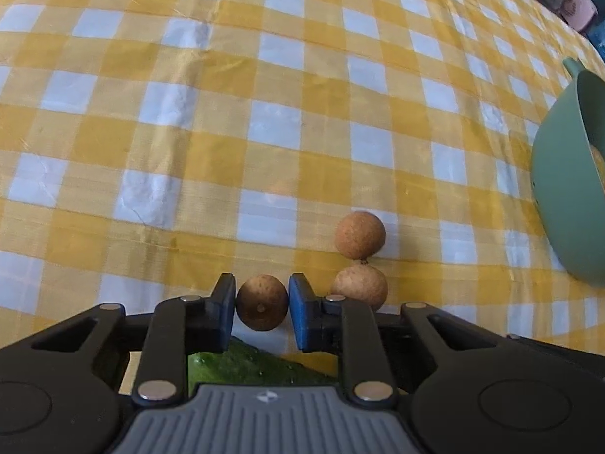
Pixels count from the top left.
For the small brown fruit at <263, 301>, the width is 0.021 meters.
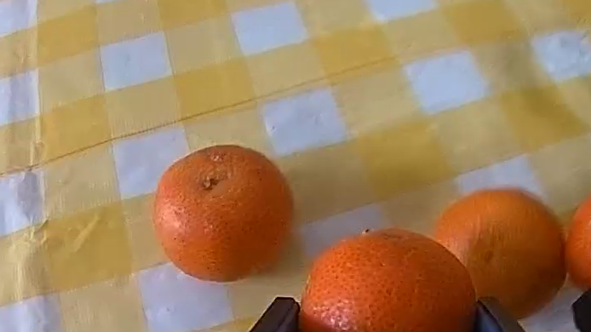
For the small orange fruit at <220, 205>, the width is 0.046 meters.
